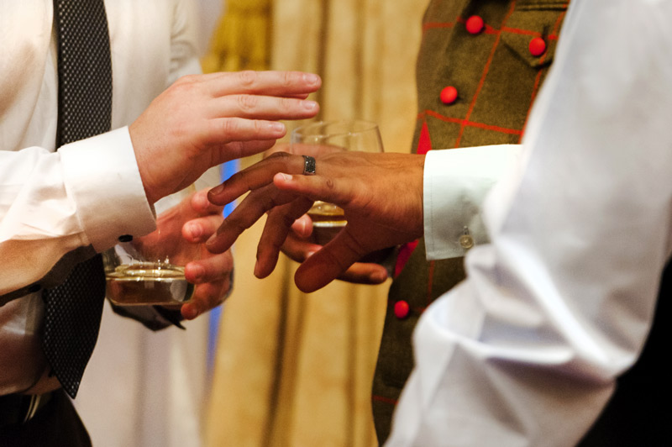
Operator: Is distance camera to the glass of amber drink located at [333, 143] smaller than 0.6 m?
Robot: no
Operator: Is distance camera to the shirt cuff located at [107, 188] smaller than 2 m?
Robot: yes
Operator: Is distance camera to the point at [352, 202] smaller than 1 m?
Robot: yes
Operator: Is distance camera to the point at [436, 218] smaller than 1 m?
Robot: yes
